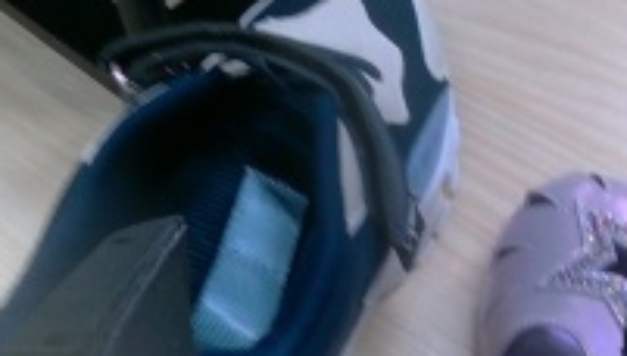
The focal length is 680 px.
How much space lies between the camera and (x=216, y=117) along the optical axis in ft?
0.652

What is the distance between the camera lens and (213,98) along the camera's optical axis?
0.613 feet

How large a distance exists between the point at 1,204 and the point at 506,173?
7.38 inches

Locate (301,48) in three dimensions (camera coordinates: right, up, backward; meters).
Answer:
(-0.003, 0.030, -0.159)

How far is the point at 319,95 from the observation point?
6.22 inches

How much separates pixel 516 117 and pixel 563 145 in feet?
0.071

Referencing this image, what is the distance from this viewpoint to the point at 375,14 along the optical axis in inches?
9.19

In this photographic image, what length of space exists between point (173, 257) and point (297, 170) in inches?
4.13

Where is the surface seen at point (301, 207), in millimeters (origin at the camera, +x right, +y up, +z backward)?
(-3, -8, -189)

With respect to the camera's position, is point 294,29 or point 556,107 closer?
point 294,29

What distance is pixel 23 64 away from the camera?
0.290 m

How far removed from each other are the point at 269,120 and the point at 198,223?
0.042 m

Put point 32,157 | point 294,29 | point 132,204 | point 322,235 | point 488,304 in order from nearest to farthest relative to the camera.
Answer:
point 322,235 < point 132,204 < point 488,304 < point 294,29 < point 32,157

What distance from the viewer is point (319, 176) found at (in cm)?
14.6

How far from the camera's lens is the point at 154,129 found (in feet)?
0.538

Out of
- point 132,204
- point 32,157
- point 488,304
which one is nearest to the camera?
point 132,204

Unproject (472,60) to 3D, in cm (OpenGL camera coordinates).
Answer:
(6.8, 4.9, -28.7)

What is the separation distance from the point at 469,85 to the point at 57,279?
0.191 meters

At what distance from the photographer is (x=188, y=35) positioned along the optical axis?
0.163m

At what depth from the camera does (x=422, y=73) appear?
22.3 cm

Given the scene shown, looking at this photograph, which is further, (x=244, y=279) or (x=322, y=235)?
(x=244, y=279)

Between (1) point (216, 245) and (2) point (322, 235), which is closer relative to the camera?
(2) point (322, 235)

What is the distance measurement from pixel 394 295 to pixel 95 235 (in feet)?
0.357
